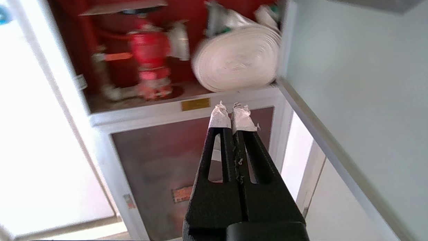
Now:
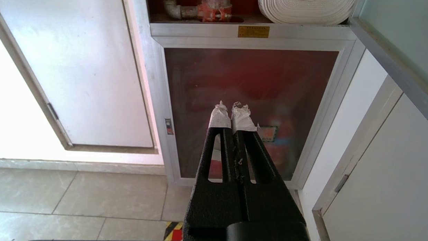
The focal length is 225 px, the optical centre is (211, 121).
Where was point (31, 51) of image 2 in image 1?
out of view
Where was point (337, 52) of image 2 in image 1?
[273, 107]
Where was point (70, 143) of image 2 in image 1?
[13, 238]
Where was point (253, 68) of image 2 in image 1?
[202, 133]
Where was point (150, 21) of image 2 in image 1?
[91, 113]
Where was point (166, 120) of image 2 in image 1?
[125, 196]
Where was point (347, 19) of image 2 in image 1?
[275, 80]
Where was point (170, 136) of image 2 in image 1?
[132, 210]
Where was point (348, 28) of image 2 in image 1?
[277, 88]
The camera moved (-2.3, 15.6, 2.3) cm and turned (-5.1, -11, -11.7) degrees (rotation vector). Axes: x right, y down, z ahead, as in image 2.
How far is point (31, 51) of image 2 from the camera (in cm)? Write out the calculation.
In image 1: out of view, so can't triangulate
Depth by eye ≈ 97.5 cm
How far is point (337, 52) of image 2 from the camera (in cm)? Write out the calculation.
In image 1: (273, 107)
Lens distortion: small
Corrected for the turn = (273, 107) rotated by (5.1, 11, 11.7) degrees = (327, 104)
Parallax in y = 104 − 52 = 52 px
Pixels from centre = 104 − 121 = -17 px
Depth = (focal length × move down − pixels from centre × move ahead) ÷ parallax = (225 × 15.6 − (-17) × 2.3) ÷ 52 = (3510 − (-39.1)) ÷ 52 = 3549.1 ÷ 52 = 68.3 cm
